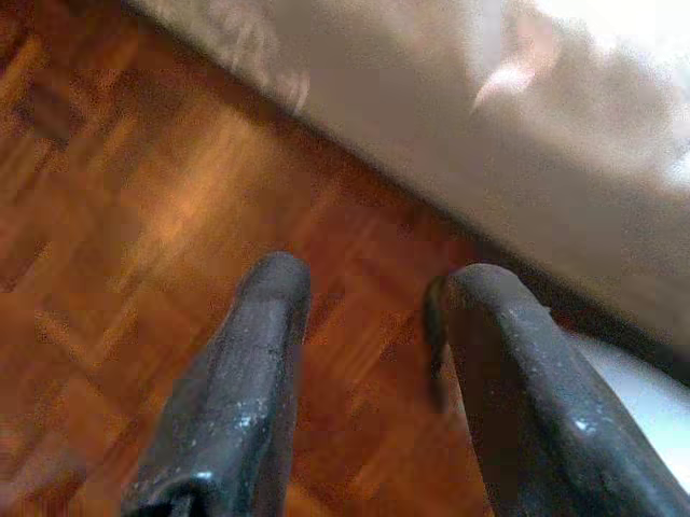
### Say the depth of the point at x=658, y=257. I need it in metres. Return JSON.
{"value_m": 0.287}

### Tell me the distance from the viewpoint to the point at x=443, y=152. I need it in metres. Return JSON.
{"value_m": 0.328}

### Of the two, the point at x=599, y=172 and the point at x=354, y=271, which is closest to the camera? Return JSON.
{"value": "point at x=599, y=172"}

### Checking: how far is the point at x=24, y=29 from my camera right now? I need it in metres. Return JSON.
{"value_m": 0.838}

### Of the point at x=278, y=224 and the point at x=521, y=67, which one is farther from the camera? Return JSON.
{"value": "point at x=278, y=224"}

